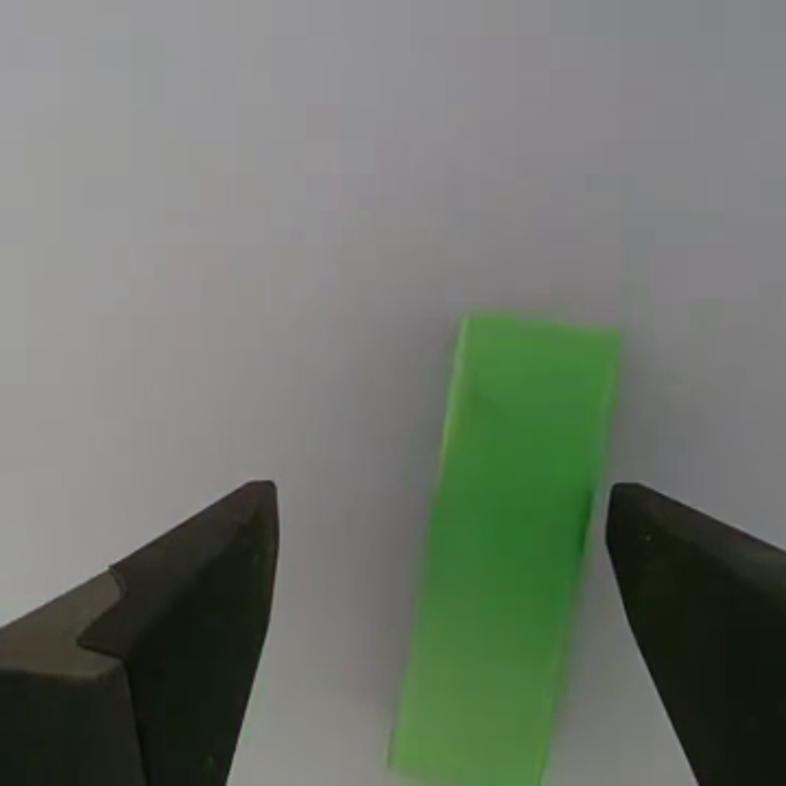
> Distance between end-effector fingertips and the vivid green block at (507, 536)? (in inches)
0.4 in.
